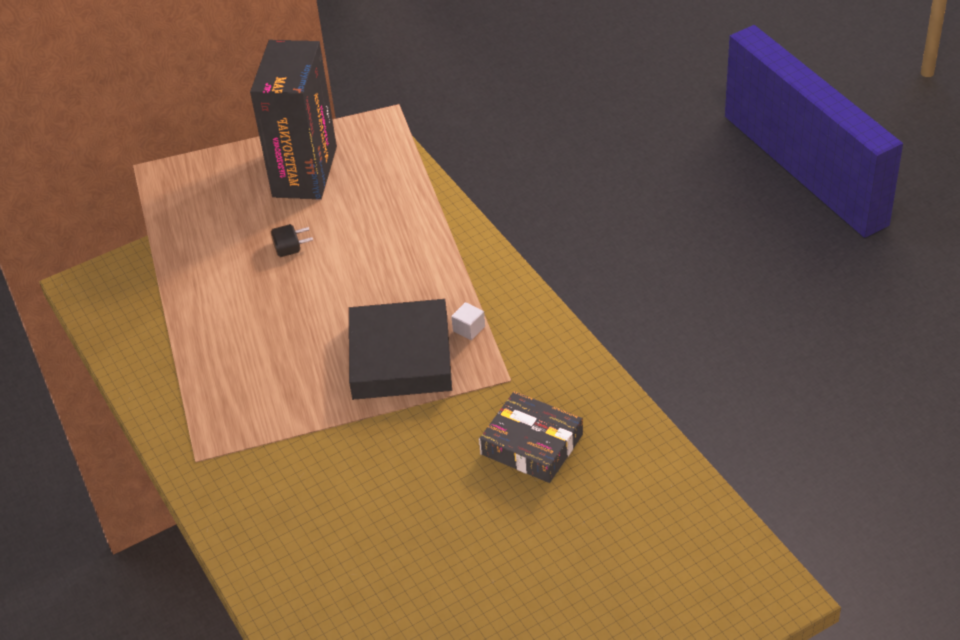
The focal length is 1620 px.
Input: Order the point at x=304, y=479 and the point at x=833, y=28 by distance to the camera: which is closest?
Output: The point at x=304, y=479
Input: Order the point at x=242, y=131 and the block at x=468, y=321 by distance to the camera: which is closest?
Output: The block at x=468, y=321
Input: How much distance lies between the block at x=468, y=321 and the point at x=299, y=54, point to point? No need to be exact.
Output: 0.4 metres
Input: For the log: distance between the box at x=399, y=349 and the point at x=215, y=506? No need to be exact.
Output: 0.3 metres
